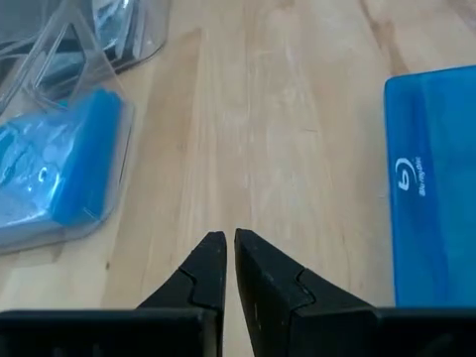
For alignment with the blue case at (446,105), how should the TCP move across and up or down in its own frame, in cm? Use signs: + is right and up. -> (11.5, 3.7)
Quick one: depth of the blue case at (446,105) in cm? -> 16.0
